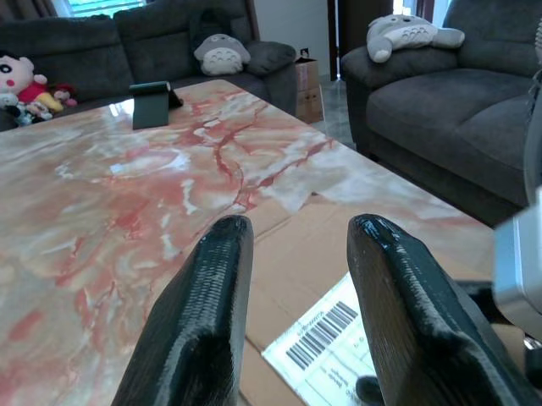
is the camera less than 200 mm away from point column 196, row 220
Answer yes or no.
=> No.
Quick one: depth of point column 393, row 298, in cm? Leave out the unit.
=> 6.6
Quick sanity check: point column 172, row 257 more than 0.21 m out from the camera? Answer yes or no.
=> Yes.
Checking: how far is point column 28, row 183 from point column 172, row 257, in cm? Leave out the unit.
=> 32.5
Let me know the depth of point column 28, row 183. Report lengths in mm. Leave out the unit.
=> 484
